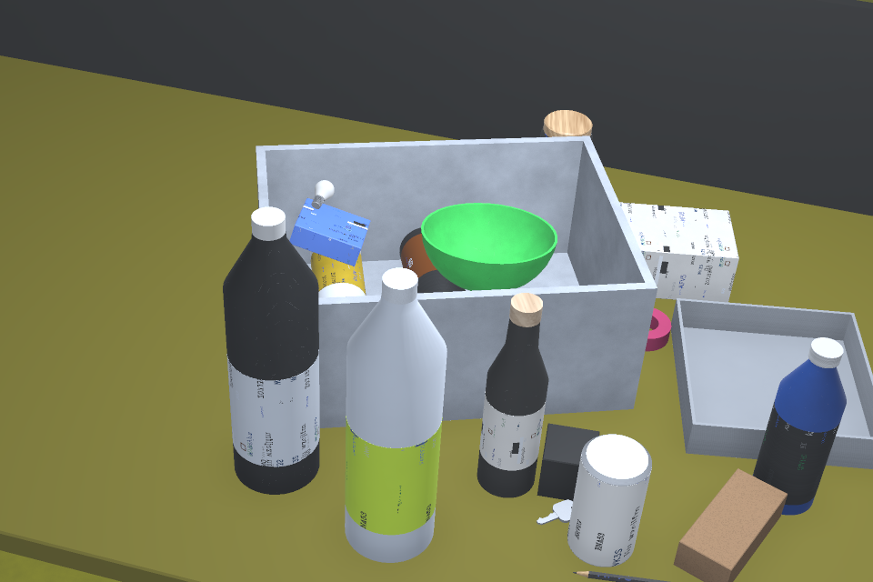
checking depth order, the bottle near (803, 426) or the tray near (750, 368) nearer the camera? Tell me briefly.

The closer one is the bottle.

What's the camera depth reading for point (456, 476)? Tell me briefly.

Somewhere near 1.32 m.

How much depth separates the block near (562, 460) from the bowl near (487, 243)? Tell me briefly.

0.23 m, approximately.

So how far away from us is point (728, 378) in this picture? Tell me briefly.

About 1.46 m from the camera.

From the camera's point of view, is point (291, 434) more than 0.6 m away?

Yep

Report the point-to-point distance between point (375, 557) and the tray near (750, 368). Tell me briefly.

They're about 0.52 m apart.

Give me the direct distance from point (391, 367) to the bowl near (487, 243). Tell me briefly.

My estimate is 0.45 m.

